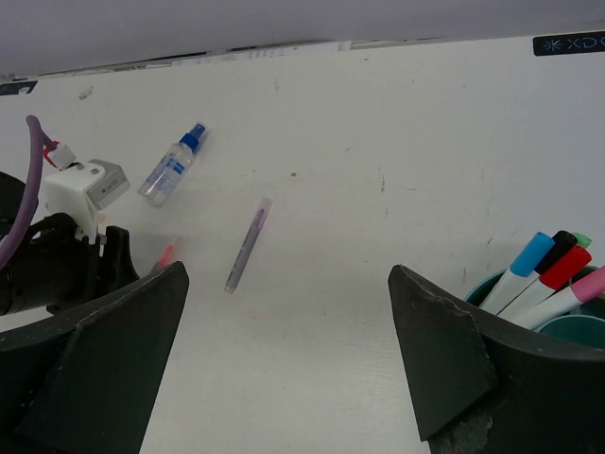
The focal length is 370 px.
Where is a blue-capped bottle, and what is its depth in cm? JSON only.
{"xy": [168, 172], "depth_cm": 49.8}
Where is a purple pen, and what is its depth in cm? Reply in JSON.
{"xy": [261, 215], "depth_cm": 44.6}
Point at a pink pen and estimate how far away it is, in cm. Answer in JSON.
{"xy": [582, 290], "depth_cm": 22.2}
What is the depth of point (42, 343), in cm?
7.1
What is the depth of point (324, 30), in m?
0.569
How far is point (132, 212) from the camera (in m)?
0.508
